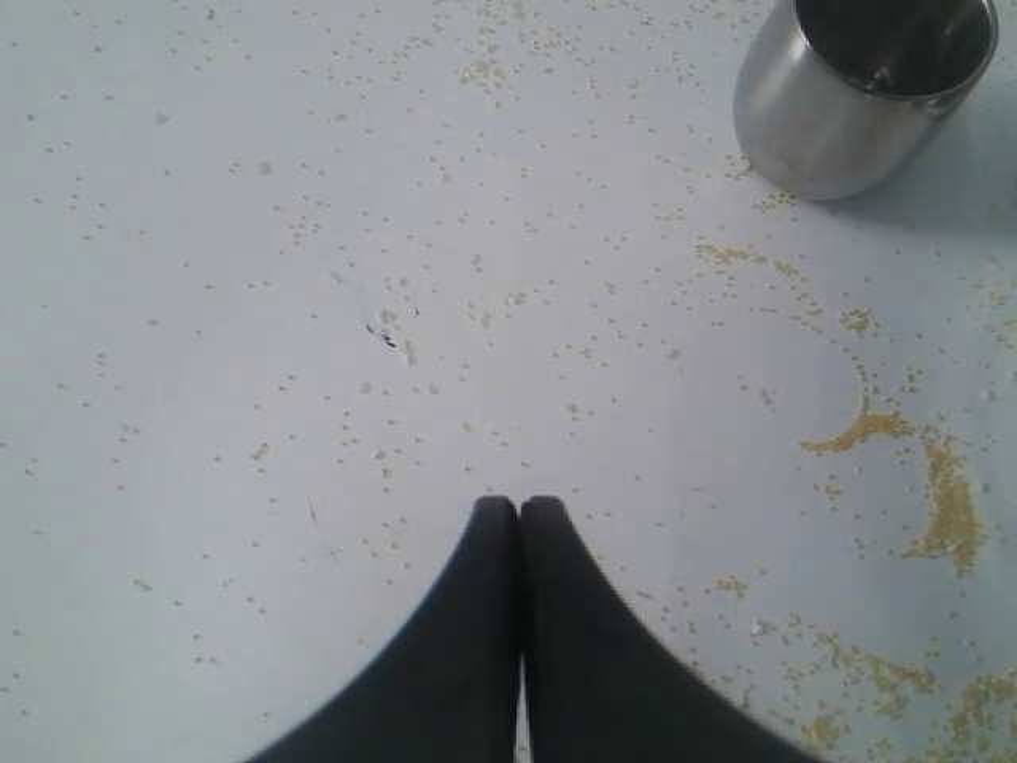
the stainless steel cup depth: 25.5 cm
